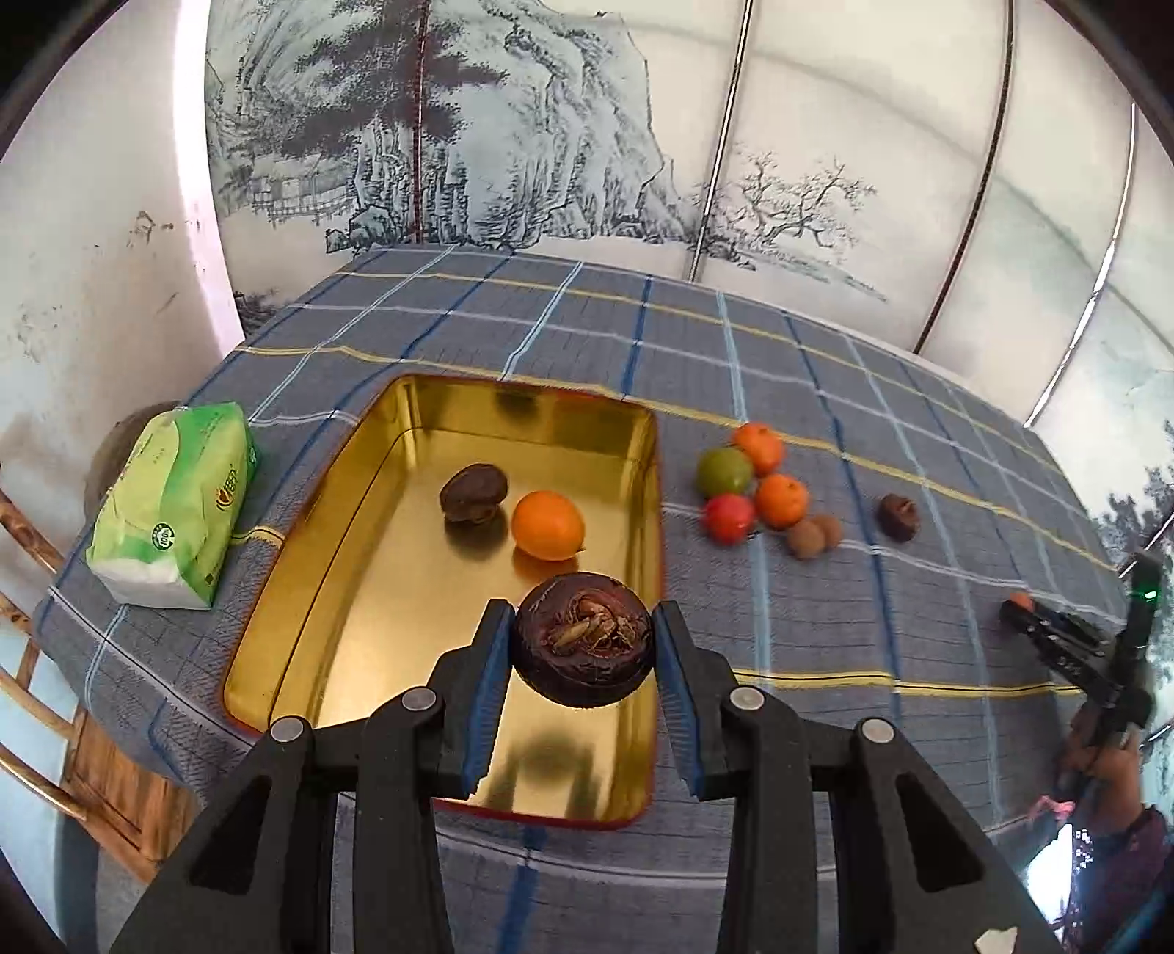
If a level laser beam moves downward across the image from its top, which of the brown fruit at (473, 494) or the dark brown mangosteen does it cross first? The brown fruit
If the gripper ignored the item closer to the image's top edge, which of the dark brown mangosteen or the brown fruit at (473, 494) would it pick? The dark brown mangosteen
